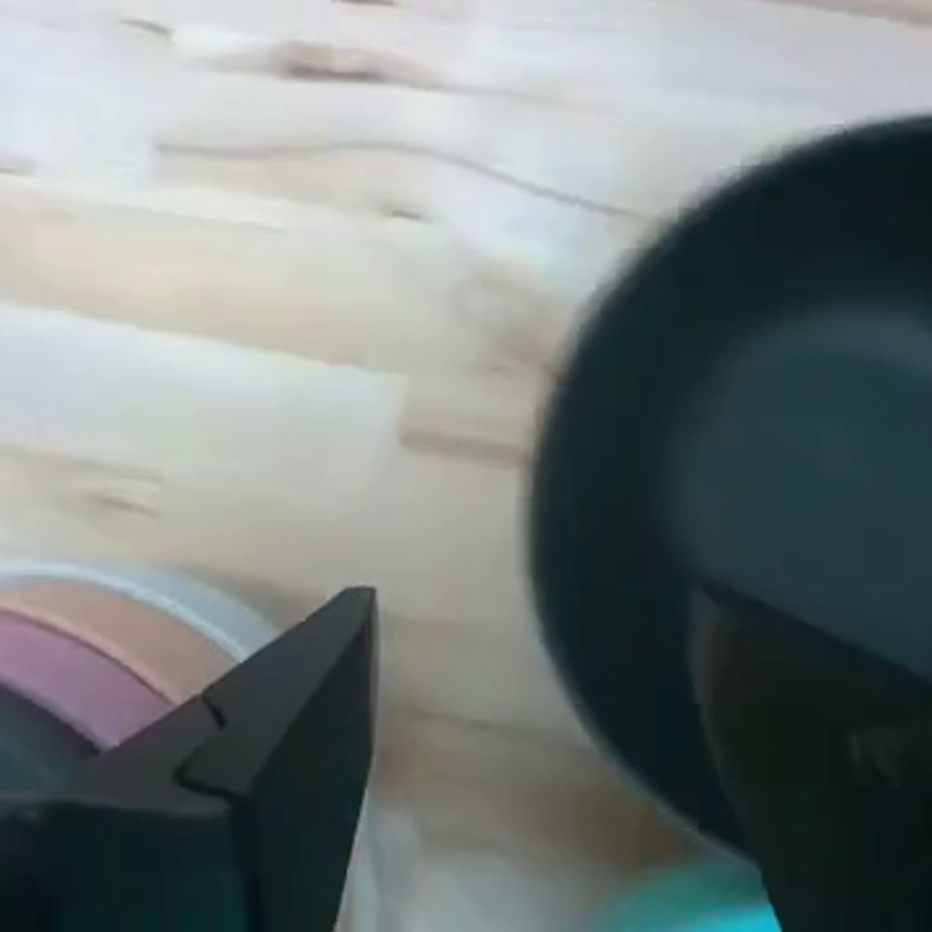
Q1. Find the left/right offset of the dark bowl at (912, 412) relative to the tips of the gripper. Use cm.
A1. right 10.2

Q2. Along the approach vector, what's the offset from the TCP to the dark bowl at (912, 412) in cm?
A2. 10.3

